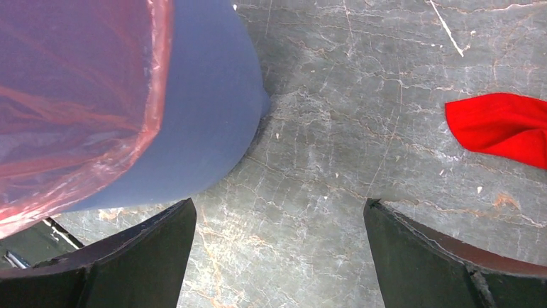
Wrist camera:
- Is the red cloth at 514,127 to the gripper's left or to its right?
a: right b: left
- a
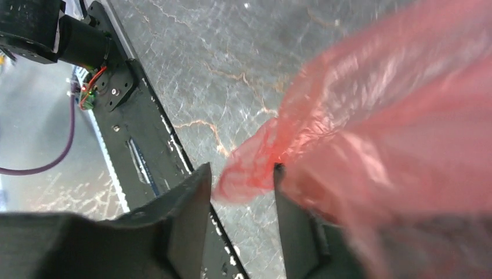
- Is the trash bag at 378,135 to the gripper's left or to its right?
a: right b: left
- a
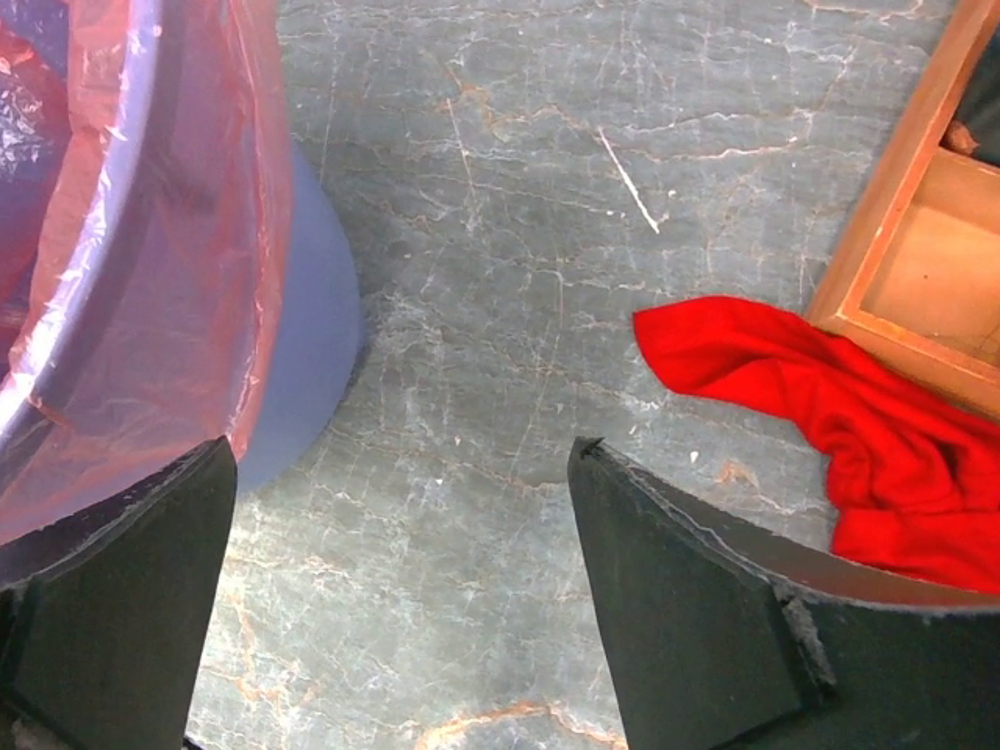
- Is the trash bag at 22,178 to the gripper's left or to its right?
a: left b: right
- a
